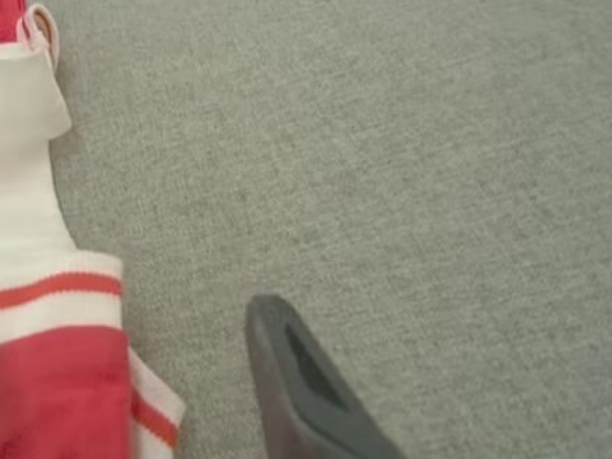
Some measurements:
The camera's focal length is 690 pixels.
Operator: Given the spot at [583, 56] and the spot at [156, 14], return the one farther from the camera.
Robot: The spot at [156, 14]
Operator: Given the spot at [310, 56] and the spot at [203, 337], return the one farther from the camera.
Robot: The spot at [310, 56]
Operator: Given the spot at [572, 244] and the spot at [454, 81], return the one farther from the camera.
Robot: The spot at [454, 81]
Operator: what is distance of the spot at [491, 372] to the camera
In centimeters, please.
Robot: Approximately 13.4 cm
